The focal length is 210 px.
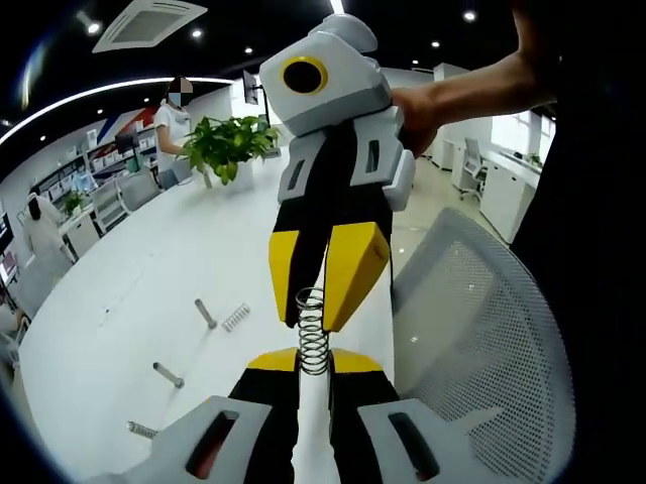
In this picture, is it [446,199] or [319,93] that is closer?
[319,93]

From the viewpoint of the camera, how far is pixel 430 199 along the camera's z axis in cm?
255.4

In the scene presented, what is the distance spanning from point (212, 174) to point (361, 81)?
125.3cm

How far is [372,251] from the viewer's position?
85 mm

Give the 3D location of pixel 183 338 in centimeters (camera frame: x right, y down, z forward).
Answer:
(-21.3, 13.7, 27.0)

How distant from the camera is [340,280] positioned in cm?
8.4

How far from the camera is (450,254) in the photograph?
0.250m

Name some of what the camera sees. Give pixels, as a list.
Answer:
- spring (313, 328)

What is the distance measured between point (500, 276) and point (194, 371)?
0.402m

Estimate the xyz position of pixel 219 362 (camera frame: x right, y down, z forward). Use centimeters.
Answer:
(-13.5, 15.2, 24.3)

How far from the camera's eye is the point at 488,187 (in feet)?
6.081

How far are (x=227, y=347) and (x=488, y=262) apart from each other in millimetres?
355

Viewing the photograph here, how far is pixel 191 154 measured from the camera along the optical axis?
2.109 ft

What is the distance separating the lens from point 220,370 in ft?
0.764

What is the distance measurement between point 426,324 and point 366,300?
0.102 m

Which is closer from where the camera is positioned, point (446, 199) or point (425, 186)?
point (446, 199)

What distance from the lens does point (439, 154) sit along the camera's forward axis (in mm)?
3747

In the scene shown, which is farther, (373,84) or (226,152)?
(226,152)
